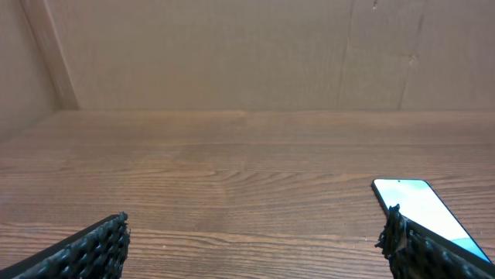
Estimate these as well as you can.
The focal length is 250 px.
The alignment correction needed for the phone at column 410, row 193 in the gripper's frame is 22.0 centimeters right and 14.2 centimeters down.
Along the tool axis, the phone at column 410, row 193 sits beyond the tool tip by 20.2 centimeters.
